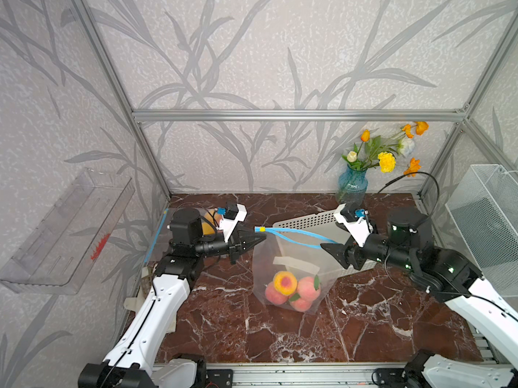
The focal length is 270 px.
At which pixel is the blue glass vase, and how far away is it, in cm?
(351, 186), 110.2 cm
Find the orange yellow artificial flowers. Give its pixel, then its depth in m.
(381, 154), 0.946 m
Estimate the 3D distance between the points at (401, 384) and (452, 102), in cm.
93.7
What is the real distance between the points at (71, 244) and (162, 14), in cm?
68.5
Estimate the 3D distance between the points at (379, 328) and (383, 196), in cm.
60.3
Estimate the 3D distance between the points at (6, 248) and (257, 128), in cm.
78.1
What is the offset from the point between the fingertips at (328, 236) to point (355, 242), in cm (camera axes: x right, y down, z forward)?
3.9, 0.7, -9.3
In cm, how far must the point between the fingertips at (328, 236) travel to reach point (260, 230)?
17.0
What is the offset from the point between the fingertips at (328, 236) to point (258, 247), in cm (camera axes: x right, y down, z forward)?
-17.6, 3.5, 6.4
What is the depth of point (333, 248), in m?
0.576
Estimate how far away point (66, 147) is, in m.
0.704
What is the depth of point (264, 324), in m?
0.862
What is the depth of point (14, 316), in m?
0.574
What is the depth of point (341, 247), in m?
0.559
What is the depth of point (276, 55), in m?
0.836
